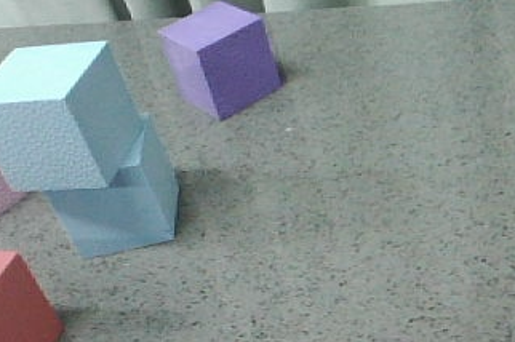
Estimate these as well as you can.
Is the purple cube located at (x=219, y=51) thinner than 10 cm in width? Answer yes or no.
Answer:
yes
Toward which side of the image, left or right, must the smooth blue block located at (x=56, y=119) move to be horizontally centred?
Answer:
right
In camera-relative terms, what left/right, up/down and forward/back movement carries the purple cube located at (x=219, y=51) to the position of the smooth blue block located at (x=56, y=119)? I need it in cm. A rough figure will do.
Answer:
left 5 cm, down 7 cm, back 16 cm
